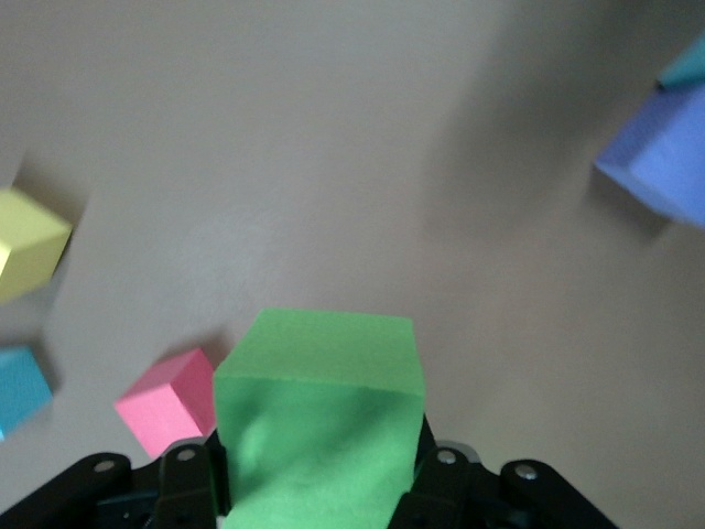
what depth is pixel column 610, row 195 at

32.0 centimetres

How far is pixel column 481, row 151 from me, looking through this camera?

31.6 centimetres

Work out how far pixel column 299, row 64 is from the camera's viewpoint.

30.6 centimetres

